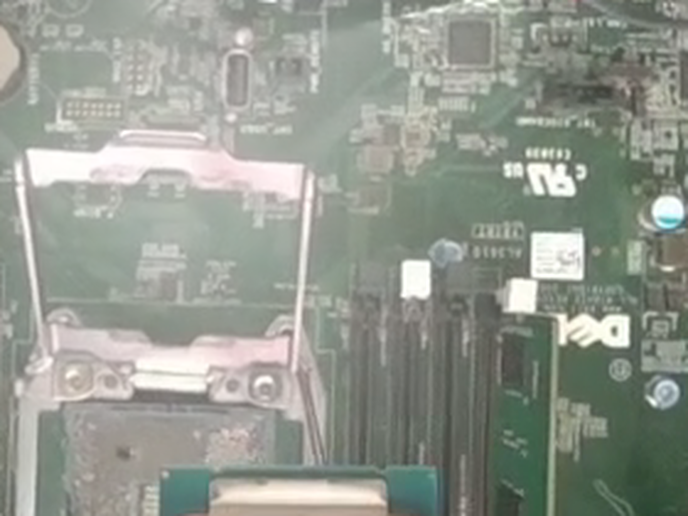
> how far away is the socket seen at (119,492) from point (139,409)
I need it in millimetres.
21
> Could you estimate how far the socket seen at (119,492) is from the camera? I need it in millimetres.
233
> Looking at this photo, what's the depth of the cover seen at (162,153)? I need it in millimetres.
236
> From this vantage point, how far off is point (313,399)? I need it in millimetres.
235
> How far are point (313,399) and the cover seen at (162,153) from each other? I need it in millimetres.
70
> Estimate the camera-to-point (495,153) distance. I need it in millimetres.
248
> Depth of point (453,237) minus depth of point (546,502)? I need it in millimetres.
34
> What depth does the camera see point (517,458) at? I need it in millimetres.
225
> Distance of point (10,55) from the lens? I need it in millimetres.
234
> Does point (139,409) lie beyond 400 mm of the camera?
no
